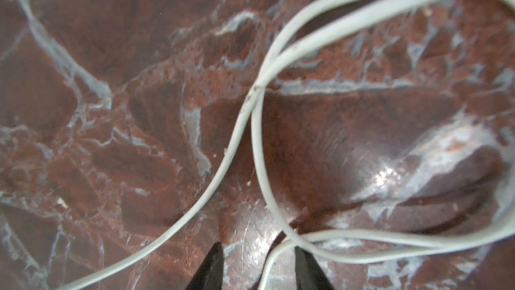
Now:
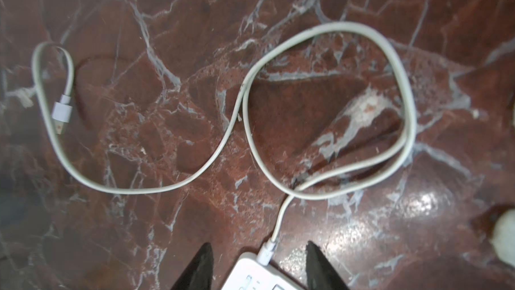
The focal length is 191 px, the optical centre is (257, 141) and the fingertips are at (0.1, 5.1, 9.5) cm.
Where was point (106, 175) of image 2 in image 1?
[5, 237]
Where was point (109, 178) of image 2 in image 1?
[13, 241]
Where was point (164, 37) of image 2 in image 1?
[61, 0]
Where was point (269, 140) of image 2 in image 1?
[280, 191]
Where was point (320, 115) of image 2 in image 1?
[370, 155]
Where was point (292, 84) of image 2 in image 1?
[325, 102]
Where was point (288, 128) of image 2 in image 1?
[312, 174]
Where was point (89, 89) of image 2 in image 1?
out of view
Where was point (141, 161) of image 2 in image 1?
[61, 218]
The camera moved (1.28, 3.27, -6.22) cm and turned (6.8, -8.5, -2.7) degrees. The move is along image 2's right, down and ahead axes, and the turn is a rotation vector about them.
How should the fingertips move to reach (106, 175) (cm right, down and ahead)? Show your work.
Match in image 1: (5, 237)
Lens distortion: small
Without the rotation = (5, 237) rotated by (-6.8, 8.5, 2.7) degrees = (55, 238)
Parallax in y = 238 − 175 = 63 px
Pixels from centre = 238 − 141 = 97 px
Depth = (focal length × move down − pixels from centre × move ahead) ÷ parallax = (191 × 3.27 − 97 × (-6.22)) ÷ 63 = (624.57 − (-603.34)) ÷ 63 = 1227.91 ÷ 63 = 19.5 cm
Right of the camera ≈ -15.5 cm
Down from the camera ≈ 3.2 cm
Offset = (right, down, depth) − fingertips = (-15.5, 3.2, 19.5) − (0.1, 5.1, 9.5) = (-15.6, -1.9, 10.0) cm
Would the fingertips close on that exact spot? no
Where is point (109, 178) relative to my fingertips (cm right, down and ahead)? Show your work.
Match in image 1: (13, 241)
Lens distortion: small
Without the rotation = (13, 241) rotated by (-6.8, 8.5, 2.7) degrees = (60, 243)
Parallax in y = 243 − 178 = 65 px
Pixels from centre = 243 − 141 = 102 px
Depth = (focal length × move down − pixels from centre × move ahead) ÷ parallax = (191 × 3.27 − 102 × (-6.22)) ÷ 65 = (624.57 − (-634.44)) ÷ 65 = 1259.01 ÷ 65 = 19.4 cm
Right of the camera ≈ -15.0 cm
Down from the camera ≈ 3.5 cm
Offset = (right, down, depth) − fingertips = (-15.0, 3.5, 19.4) − (0.1, 5.1, 9.5) = (-15.1, -1.6, 9.9) cm
Would the fingertips close on that exact spot? no
